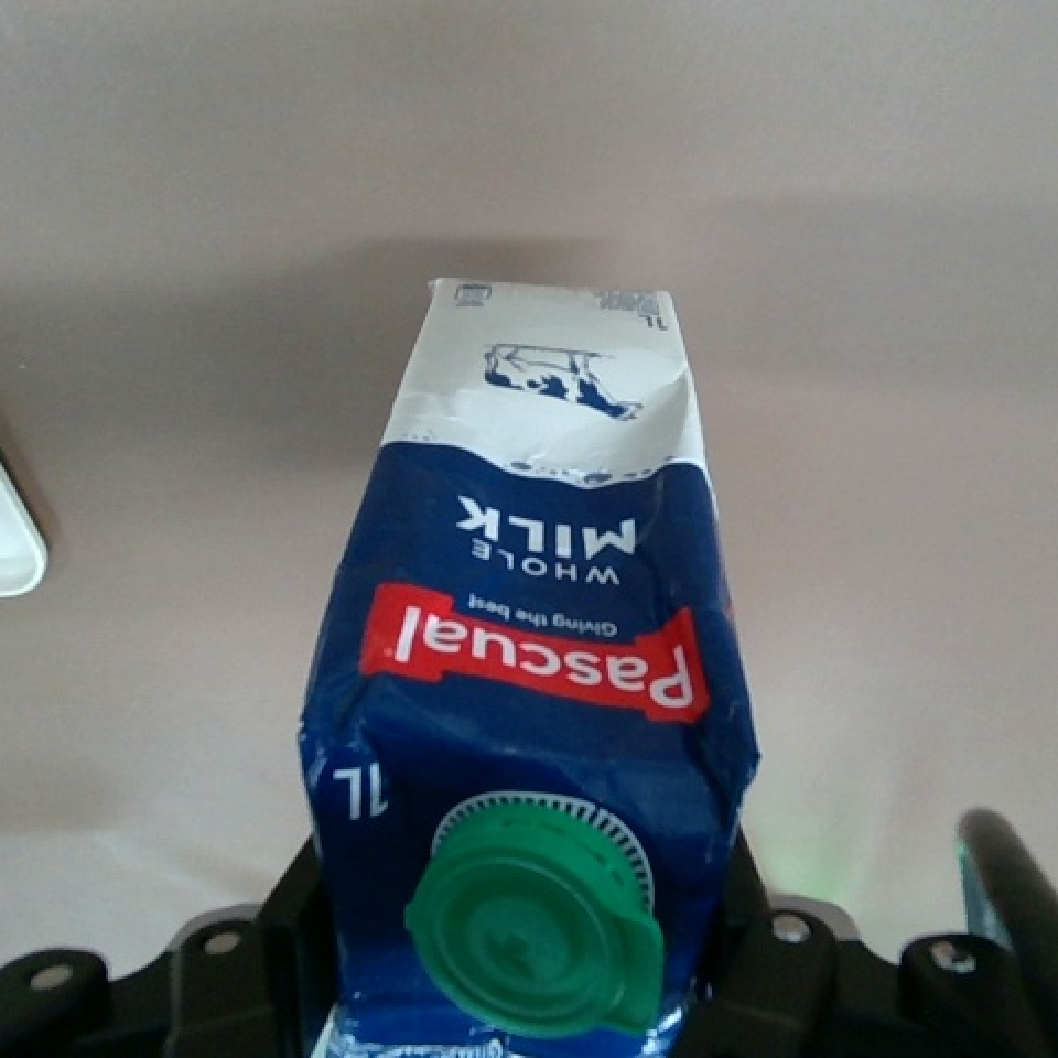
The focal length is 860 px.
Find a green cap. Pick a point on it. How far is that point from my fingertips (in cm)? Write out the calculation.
Where the fingertips would meet: at (528, 843), depth ≈ 16.4 cm
Green cap: at (532, 926), depth ≈ 10.5 cm
Ahead = object depth − fingertip depth = 10.5 − 16.4 = -5.9 cm
Right of the fingertips ≈ 0.4 cm
Down from the fingertips ≈ -1.1 cm
Straight-line distance = √(ahead² + right² + down²) = √((-5.9)² + 0.4² + (-1.1)²) = 6.0 cm
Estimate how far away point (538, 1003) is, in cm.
10.8
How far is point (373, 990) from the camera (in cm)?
12.0
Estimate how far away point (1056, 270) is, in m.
0.367
